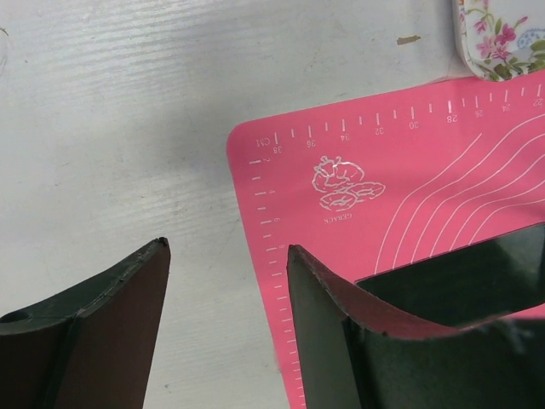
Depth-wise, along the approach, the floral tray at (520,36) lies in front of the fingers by 11 cm.
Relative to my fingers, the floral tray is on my right.
